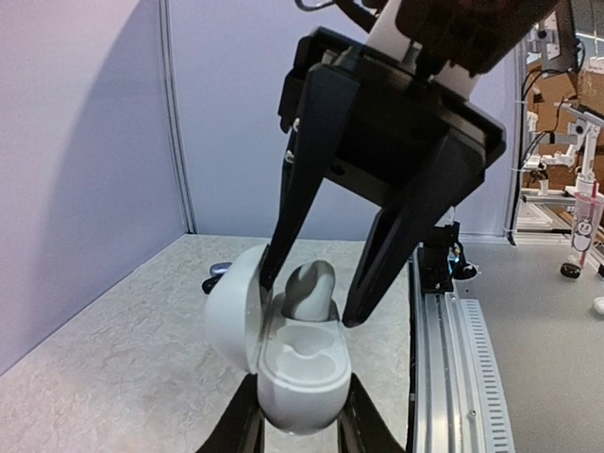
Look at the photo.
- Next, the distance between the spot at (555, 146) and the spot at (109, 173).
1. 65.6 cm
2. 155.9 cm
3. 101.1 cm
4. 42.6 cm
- 2. 155.9 cm
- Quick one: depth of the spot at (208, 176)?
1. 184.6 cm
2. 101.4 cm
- 2. 101.4 cm
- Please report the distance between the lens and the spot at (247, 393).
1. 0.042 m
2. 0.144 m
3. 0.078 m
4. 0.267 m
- 3. 0.078 m
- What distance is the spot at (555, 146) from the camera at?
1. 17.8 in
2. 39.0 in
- 2. 39.0 in
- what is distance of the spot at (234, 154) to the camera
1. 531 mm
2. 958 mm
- 2. 958 mm
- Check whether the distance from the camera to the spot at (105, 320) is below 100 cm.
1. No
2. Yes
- 2. Yes
